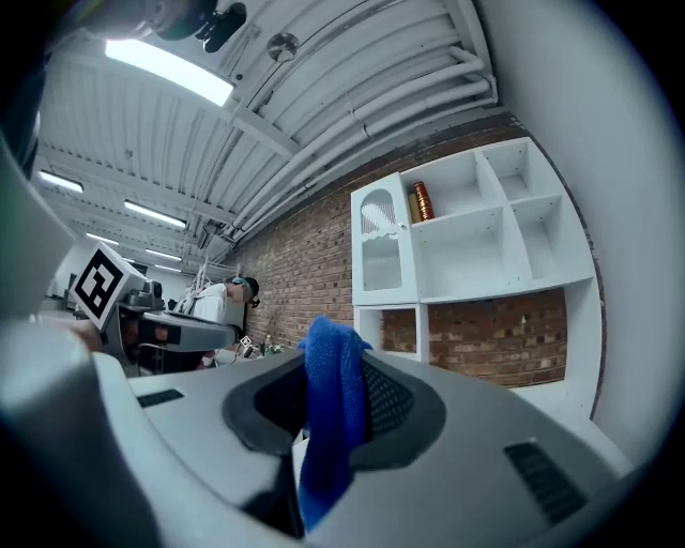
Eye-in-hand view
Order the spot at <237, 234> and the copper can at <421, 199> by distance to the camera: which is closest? The copper can at <421, 199>.
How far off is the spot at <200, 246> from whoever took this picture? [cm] ~322.3 cm.
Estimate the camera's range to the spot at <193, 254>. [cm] ~372.5 cm.
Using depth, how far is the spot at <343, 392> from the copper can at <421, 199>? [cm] ~87.0 cm.
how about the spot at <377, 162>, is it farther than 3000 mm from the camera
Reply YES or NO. NO.
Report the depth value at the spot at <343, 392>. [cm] ~8.2 cm.
